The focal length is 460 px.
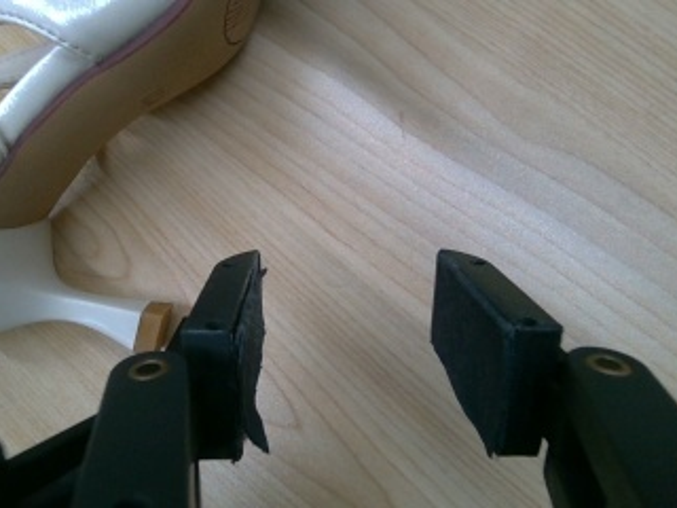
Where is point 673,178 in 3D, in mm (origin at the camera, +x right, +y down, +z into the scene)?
(112, -25, 160)

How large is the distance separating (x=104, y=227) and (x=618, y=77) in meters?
0.188

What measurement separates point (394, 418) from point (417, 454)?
0.013 m

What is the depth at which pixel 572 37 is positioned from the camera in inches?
6.66

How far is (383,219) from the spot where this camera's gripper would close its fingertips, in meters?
0.050

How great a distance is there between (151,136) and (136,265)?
0.047 meters

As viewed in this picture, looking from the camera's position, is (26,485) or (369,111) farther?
(369,111)

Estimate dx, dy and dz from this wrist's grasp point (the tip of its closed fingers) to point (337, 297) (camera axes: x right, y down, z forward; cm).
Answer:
(-0.2, 0.8, 4.0)

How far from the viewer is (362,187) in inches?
6.29

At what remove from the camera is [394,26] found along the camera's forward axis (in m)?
0.170

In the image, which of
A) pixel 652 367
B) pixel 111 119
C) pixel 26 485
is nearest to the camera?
pixel 26 485

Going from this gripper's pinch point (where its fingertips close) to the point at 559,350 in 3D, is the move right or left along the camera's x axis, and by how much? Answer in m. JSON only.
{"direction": "right", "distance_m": 0.032}

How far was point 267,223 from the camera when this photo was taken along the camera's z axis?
0.157 meters

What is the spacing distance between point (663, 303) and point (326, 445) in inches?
4.59

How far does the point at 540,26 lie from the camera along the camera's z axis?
17.0 cm

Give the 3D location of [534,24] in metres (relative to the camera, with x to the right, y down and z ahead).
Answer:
(0.071, -0.083, 0.170)

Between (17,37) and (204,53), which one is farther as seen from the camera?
(17,37)

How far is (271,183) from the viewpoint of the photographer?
0.160 metres

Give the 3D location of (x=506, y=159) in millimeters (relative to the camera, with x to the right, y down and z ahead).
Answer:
(57, -32, 161)

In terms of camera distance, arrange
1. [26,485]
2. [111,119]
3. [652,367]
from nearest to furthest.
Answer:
[26,485] < [111,119] < [652,367]

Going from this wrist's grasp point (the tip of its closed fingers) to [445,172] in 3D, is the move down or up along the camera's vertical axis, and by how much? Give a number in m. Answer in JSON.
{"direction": "up", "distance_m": 0.034}

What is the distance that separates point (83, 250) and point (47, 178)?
0.126ft

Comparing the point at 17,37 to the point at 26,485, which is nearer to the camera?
the point at 26,485

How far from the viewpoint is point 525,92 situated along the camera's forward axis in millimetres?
166

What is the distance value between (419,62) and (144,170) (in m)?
0.106

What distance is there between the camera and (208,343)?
0.071m

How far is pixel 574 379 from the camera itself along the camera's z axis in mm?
67
